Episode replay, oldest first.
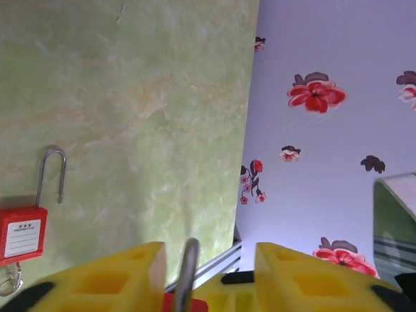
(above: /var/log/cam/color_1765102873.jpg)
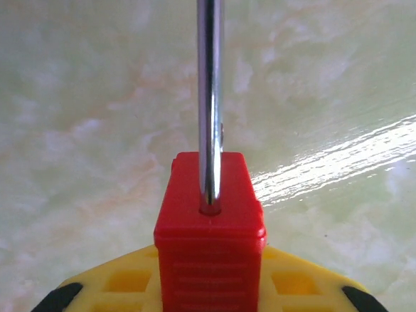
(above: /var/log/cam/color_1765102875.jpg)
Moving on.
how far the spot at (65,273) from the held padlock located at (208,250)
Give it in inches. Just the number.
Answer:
6.6
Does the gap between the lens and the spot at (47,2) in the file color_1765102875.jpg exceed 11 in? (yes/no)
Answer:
no
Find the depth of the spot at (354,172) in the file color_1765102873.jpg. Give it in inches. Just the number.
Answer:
22.4
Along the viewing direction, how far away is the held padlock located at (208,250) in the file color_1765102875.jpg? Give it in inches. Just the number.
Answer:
2.0
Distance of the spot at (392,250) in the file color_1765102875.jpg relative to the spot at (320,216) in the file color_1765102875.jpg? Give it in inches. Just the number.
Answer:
1.6
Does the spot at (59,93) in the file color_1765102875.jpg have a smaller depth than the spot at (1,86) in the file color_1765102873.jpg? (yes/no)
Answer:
yes
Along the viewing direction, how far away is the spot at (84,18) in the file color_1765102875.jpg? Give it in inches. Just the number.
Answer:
4.9
